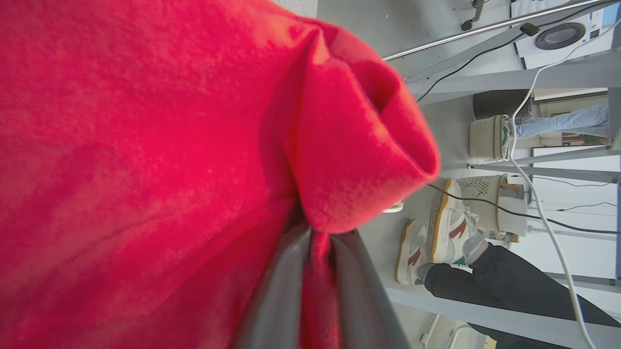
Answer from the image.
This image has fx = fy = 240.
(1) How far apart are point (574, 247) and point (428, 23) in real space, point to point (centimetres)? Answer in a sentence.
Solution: The distance separating point (574, 247) and point (428, 23) is roughly 189 cm.
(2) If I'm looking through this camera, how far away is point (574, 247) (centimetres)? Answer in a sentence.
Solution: The distance from the camera to point (574, 247) is 161 cm.
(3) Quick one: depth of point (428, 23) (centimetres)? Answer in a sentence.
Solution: Looking through the camera, point (428, 23) is about 130 cm away.
